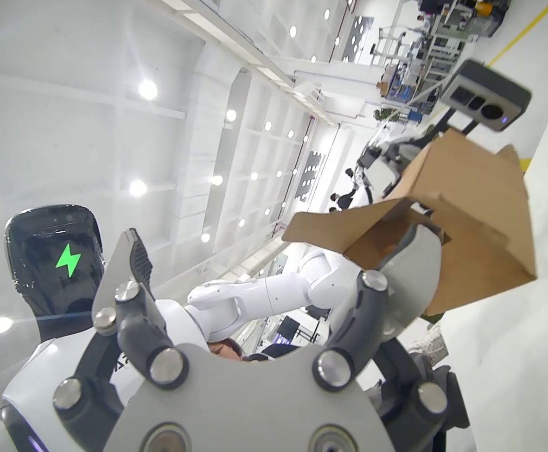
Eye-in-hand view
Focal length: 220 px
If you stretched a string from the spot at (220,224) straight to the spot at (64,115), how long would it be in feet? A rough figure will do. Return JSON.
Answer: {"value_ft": 10}
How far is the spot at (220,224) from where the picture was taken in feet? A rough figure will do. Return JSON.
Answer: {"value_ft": 16}
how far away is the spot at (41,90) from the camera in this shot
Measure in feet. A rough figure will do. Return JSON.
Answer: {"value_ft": 7}
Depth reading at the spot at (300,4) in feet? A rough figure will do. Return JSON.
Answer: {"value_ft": 12}
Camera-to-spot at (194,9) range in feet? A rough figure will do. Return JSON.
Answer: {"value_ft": 8}
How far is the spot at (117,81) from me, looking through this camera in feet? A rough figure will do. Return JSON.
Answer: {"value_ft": 9}
